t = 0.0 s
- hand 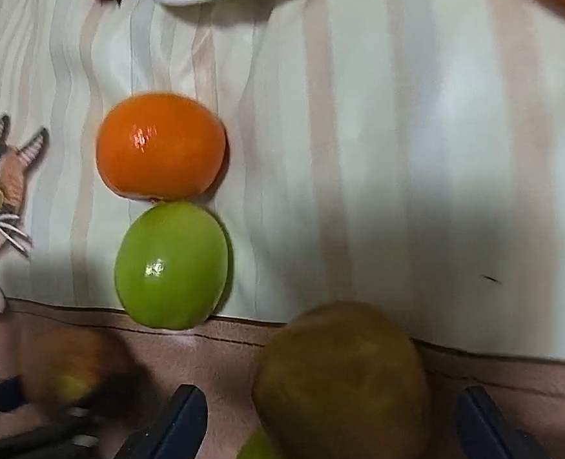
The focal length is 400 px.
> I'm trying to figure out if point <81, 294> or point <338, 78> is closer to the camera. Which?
Point <338, 78>.
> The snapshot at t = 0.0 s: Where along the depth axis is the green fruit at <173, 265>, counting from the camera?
Approximately 15.7 cm.
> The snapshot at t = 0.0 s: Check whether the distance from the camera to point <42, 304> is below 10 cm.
No.
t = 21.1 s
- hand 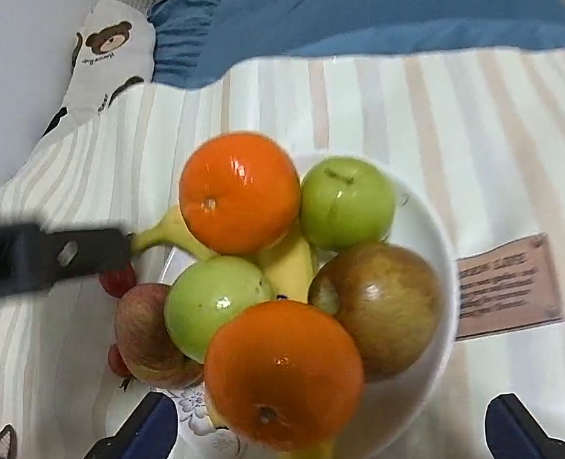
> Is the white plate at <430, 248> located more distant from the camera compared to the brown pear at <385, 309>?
Yes.
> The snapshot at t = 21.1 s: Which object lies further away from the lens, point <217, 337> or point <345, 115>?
Point <345, 115>.
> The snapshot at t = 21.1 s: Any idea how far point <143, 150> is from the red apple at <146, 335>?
Approximately 16.7 cm.
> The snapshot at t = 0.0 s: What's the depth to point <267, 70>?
Approximately 16.5 cm.
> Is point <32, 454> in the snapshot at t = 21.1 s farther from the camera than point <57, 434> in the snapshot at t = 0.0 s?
Yes.
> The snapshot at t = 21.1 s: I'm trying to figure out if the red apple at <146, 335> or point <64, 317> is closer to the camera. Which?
The red apple at <146, 335>.
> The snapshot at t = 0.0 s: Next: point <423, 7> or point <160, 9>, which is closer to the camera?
Point <423, 7>.
